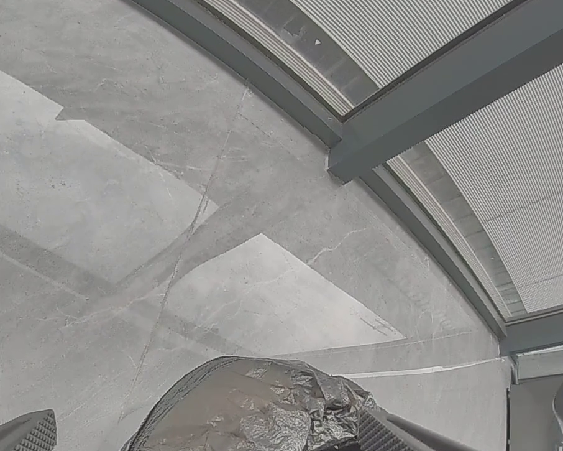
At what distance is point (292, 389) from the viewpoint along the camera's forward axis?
0.17m

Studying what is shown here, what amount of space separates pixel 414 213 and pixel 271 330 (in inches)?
26.12

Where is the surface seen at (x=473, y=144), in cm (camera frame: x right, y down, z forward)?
(54.1, -22.7, 85.9)

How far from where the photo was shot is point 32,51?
37.2 cm

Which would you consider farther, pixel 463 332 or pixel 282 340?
pixel 463 332

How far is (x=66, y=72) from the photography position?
0.40m

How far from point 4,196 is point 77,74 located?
0.792 ft

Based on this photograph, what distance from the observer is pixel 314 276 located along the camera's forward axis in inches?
24.28

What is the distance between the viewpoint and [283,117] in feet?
2.50

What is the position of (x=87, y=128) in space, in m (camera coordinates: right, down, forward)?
(-0.270, -0.146, 0.398)

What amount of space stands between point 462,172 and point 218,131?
2.427ft

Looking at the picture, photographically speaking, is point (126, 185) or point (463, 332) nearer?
point (126, 185)

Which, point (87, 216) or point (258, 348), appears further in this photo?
point (258, 348)

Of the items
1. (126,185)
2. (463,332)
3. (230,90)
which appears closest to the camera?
(126,185)

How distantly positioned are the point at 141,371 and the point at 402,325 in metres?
0.67

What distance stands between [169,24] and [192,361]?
673 mm

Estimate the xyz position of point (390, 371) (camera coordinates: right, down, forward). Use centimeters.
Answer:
(26.0, 32.2, 69.5)

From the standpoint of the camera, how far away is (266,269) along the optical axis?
539mm

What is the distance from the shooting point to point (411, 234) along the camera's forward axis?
40.95 inches

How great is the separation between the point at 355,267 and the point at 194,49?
1.944 ft

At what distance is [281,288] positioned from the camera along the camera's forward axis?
545mm

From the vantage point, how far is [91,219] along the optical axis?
35.8 cm

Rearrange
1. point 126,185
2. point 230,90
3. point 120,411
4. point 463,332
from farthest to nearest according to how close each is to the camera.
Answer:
1. point 463,332
2. point 230,90
3. point 126,185
4. point 120,411
